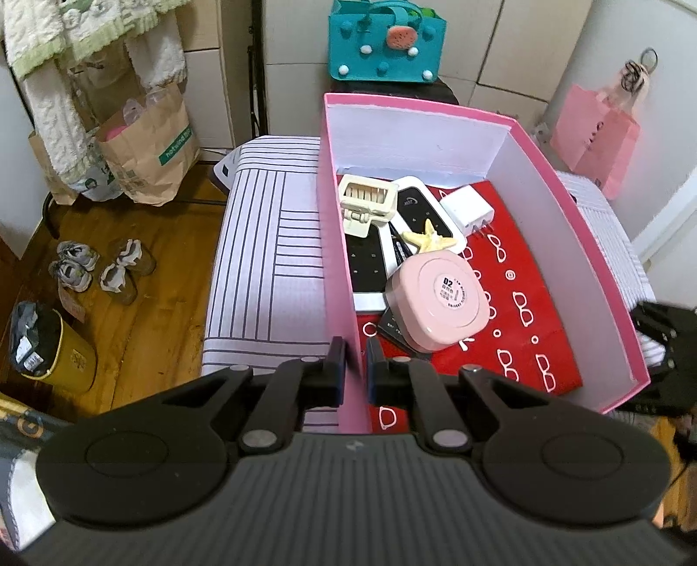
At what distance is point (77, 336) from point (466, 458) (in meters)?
1.096

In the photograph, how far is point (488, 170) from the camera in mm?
358

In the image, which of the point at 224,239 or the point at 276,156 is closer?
the point at 224,239

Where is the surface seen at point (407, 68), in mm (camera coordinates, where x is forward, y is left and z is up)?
(760, -151, 545)

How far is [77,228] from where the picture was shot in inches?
41.67

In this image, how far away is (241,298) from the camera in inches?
10.60

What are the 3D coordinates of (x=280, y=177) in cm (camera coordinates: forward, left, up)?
(35.4, 8.1, 10.3)

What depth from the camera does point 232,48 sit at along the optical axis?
92.1 centimetres

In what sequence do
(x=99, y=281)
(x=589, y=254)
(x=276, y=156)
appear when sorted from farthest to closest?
(x=99, y=281) → (x=276, y=156) → (x=589, y=254)

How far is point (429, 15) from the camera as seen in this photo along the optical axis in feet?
2.300

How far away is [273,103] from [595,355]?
1117 millimetres

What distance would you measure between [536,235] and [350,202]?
18.8 cm

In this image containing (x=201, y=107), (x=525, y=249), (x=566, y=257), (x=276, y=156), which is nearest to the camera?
(x=566, y=257)

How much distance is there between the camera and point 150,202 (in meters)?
0.927

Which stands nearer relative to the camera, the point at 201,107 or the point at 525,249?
the point at 525,249

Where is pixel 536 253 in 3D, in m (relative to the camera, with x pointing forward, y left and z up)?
(0.290, -0.185, 0.015)

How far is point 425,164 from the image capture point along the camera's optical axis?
13.51 inches

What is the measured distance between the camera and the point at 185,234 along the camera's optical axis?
1.105 metres

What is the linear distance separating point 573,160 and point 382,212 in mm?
950

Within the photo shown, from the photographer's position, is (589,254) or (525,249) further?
(525,249)

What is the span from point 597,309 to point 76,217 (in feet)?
5.694

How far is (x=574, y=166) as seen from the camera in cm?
84.4

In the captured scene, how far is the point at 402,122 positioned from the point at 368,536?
0.323m
